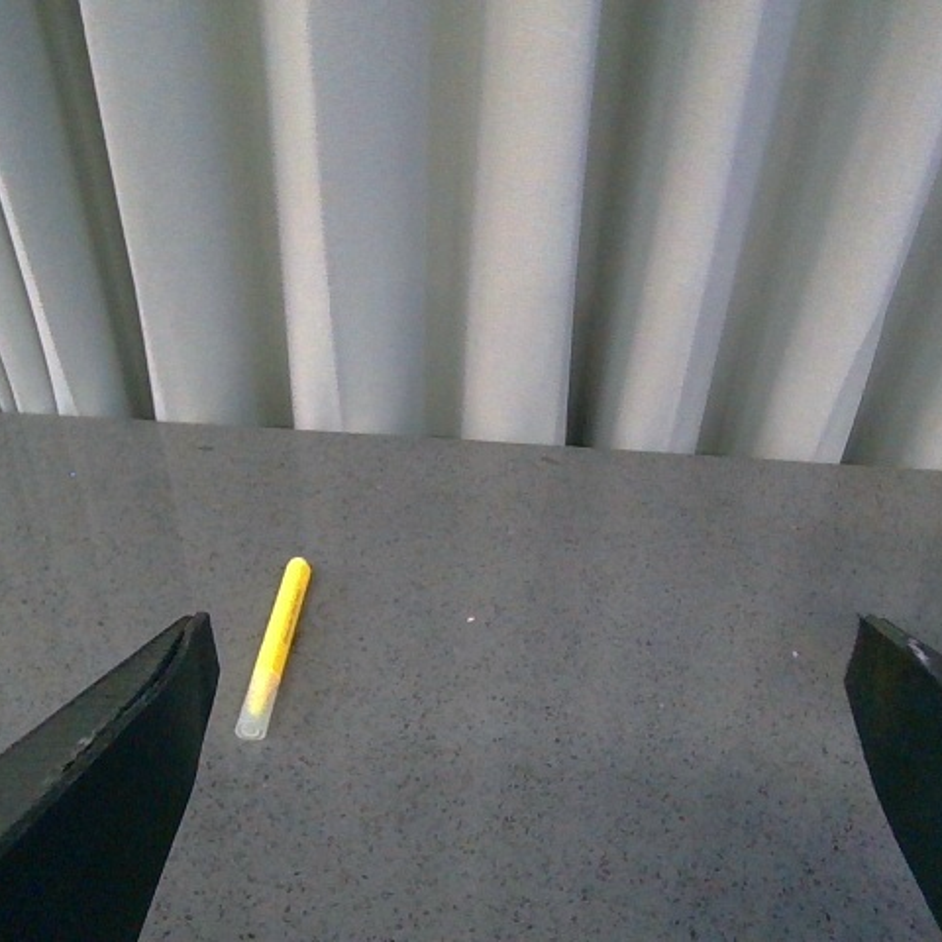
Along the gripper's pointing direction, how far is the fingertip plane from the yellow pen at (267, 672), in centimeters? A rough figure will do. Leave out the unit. 23
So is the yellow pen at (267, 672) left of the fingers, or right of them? left
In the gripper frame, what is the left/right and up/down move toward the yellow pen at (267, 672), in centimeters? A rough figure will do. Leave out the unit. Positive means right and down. [-11, 23]
